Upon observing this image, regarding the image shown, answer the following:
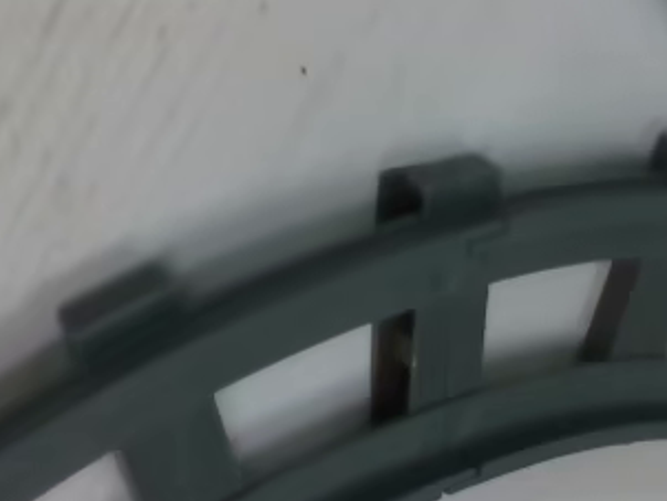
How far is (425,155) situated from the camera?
81 mm

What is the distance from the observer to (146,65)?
68mm

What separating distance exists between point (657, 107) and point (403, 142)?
0.107 feet

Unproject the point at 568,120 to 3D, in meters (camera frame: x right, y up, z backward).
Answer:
(0.026, 0.014, -0.087)

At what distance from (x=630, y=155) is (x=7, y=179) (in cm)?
6.7

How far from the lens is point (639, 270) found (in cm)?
9.3

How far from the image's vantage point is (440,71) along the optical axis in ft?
0.26

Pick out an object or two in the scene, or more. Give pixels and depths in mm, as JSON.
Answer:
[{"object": "track", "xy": [341, 400], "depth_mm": 85}]

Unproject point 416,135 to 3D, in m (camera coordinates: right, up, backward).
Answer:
(0.008, 0.012, -0.080)

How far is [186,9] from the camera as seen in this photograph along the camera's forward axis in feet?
0.22

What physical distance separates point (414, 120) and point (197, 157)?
0.074 ft

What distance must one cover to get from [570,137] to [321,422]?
0.04 metres

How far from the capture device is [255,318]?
0.07m

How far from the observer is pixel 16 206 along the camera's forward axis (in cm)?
6.6

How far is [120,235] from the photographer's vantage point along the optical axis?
0.07 m
